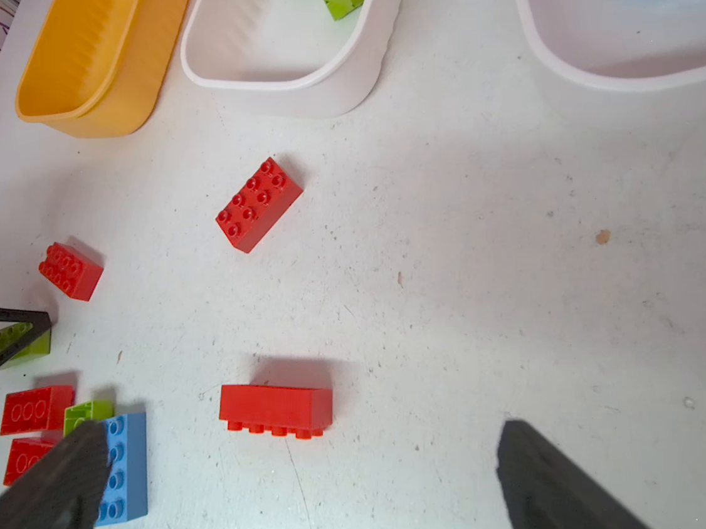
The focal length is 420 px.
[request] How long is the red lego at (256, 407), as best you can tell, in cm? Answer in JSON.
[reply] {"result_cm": 6.9}
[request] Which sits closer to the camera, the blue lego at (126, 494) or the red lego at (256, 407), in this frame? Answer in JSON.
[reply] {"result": "red lego"}
